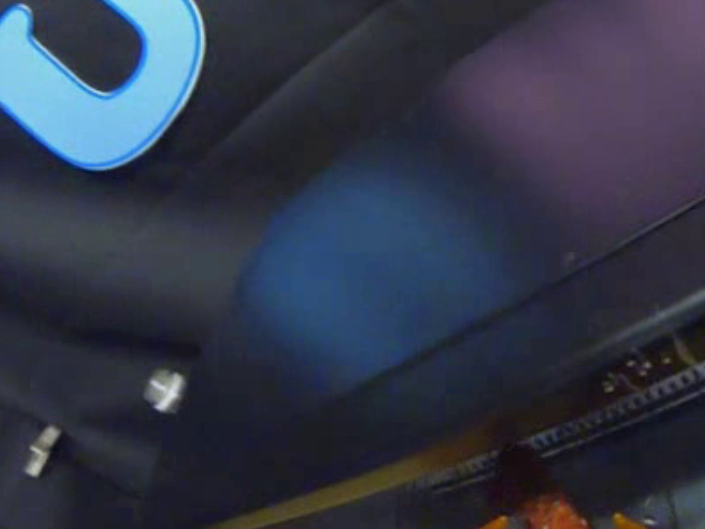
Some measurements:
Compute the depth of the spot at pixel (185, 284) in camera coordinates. 0.780 metres
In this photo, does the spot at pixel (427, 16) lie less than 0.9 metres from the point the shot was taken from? yes
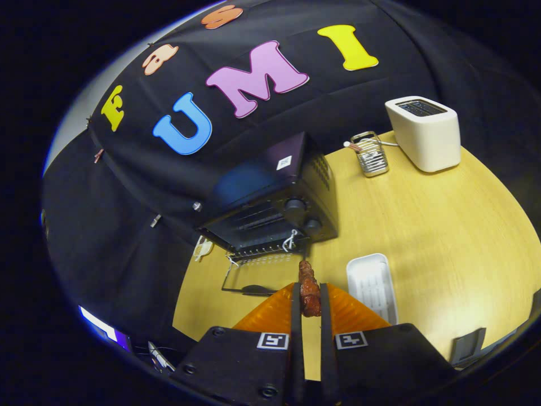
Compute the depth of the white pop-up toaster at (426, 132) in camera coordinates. 0.231 metres
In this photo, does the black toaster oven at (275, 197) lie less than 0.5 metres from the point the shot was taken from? yes
